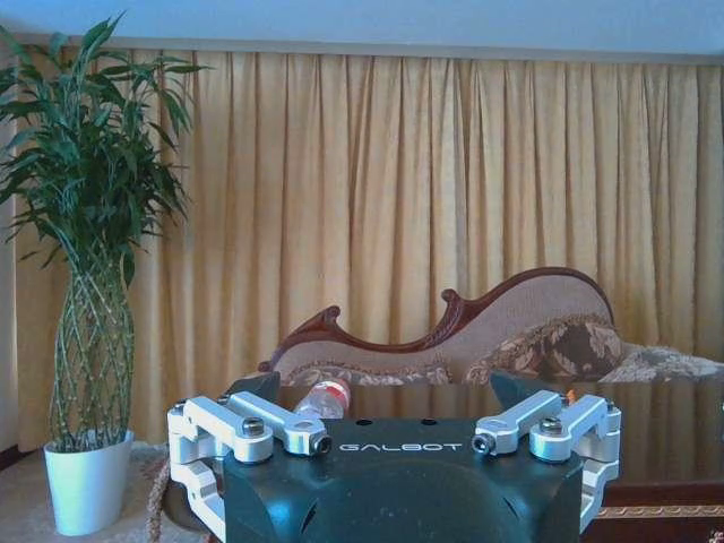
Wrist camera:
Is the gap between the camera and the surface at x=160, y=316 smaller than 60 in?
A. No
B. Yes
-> A
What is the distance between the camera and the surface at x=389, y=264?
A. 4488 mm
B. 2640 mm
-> B
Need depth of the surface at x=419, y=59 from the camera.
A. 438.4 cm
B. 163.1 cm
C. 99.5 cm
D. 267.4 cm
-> D
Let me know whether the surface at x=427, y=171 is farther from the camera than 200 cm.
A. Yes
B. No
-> A
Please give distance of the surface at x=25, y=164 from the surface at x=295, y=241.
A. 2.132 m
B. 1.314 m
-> B
